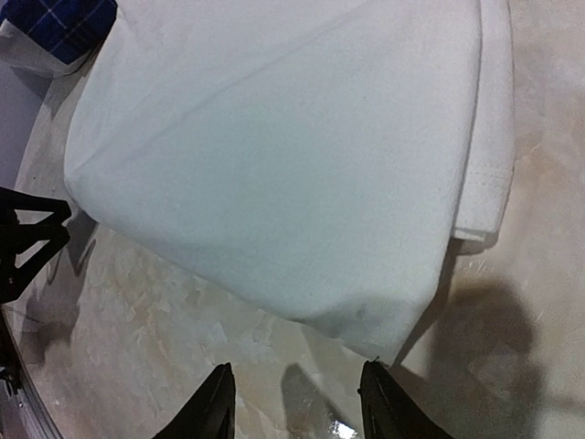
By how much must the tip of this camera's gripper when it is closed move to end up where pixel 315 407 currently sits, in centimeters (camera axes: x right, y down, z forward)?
(0.8, 2.7, 2.1)

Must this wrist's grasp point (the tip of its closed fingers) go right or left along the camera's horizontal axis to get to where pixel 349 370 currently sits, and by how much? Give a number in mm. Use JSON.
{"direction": "right", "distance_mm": 21}

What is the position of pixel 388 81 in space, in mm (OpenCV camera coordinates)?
(30, -43, 90)

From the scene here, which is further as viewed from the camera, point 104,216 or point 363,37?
point 104,216

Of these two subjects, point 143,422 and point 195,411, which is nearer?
point 195,411

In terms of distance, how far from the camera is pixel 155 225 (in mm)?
121

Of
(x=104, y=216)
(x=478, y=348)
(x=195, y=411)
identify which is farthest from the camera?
(x=104, y=216)

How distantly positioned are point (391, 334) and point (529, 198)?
71mm

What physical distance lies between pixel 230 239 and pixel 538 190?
0.11m

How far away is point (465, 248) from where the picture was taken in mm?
101

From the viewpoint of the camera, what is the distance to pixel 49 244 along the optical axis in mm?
190

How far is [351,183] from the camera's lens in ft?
0.29

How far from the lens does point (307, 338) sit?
123mm

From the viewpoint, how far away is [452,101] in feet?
0.27

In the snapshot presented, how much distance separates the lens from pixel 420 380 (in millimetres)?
98

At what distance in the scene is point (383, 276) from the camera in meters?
0.08

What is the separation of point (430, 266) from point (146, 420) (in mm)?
197

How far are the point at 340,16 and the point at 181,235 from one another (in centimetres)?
10.9

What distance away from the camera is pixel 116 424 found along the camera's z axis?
17.4 cm

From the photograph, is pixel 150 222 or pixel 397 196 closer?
pixel 397 196

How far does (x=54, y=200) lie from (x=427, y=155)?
268 millimetres

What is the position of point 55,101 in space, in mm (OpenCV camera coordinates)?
(-411, -202, 402)

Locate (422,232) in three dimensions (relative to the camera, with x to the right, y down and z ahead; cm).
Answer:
(3.4, 0.4, 7.8)

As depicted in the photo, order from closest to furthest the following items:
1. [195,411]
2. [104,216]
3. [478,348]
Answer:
[195,411] < [478,348] < [104,216]

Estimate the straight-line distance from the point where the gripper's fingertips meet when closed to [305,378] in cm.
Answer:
3.0

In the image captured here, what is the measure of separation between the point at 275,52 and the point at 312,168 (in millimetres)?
63

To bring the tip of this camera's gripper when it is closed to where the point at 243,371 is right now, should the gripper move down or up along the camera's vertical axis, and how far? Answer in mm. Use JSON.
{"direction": "down", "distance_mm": 19}
